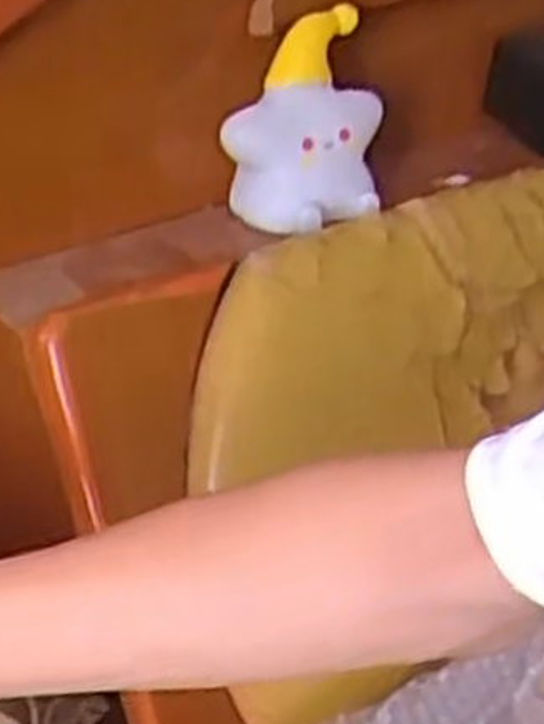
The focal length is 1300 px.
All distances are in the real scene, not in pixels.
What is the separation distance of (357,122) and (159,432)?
23.7 cm

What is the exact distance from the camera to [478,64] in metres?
0.990

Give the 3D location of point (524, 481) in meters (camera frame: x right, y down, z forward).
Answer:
(0.078, 0.038, 0.412)

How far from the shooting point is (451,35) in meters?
0.961

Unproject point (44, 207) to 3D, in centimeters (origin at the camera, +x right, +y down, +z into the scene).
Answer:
(-14.4, -9.7, 82.1)

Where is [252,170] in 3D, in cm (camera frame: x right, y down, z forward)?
(-1.3, -12.2, 85.5)

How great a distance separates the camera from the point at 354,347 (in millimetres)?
775

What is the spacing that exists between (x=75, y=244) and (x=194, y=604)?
1.411 ft

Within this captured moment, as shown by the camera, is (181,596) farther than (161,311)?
No

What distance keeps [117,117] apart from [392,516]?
0.464 metres

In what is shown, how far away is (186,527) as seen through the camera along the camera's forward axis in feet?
1.516

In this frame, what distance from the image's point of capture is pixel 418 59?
0.944m

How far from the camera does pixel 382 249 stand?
807 mm

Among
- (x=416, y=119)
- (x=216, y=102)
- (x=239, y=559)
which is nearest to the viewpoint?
(x=239, y=559)

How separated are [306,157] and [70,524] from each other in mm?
297

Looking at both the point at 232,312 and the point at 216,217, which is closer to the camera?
the point at 232,312

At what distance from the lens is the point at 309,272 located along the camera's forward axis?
779mm

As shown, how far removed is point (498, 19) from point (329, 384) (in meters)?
0.367

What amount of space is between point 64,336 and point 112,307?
33 millimetres

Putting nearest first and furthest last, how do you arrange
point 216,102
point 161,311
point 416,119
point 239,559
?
1. point 239,559
2. point 161,311
3. point 216,102
4. point 416,119

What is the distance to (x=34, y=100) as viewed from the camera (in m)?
0.789

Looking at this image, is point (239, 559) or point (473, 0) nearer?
point (239, 559)

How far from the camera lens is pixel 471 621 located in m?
0.438
